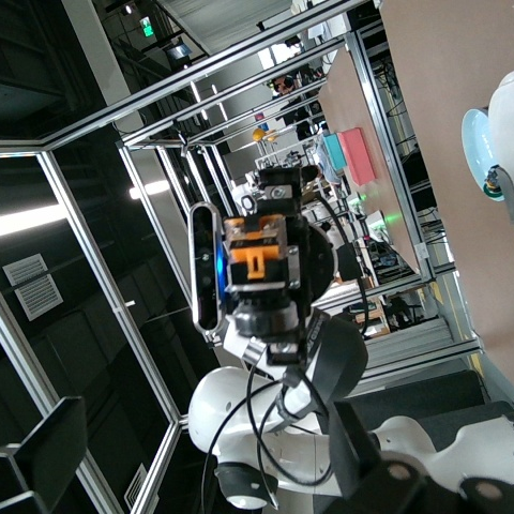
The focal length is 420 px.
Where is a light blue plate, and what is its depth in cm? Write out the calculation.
Location: (479, 150)
Edge pixels: (471, 110), (489, 197)
Size in the image = sqrt((489 - 471)^2 + (197 - 110)^2) = 89 px
Physical size ≈ 16.8 cm
Distance = focal length * physical size / size in the image = 420 * 16.8 / 89 = 79.3 cm
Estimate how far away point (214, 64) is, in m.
1.19
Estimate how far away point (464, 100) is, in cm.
86.4
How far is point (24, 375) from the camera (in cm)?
96.2
